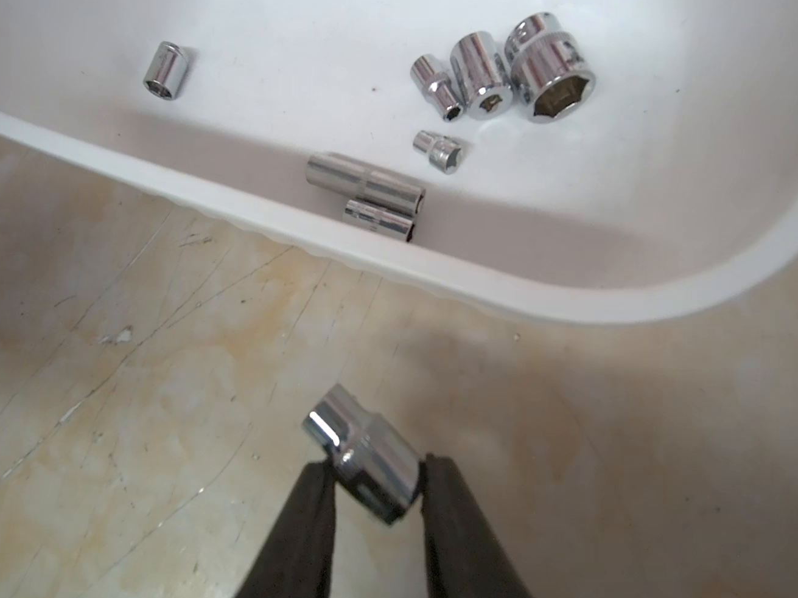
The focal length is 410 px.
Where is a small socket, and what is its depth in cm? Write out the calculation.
Position in the image: (441, 148)
Endpoints: (415, 138), (460, 161)
Apparent size = √((460 - 415)² + (161 - 138)²) = 51 px
Actual size ≈ 2.0 cm
Depth = focal length · actual size / apparent size = 410 · 2.0 / 51 = 16.1 cm
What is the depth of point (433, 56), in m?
0.171
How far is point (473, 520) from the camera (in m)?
0.073
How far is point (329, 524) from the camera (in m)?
0.085
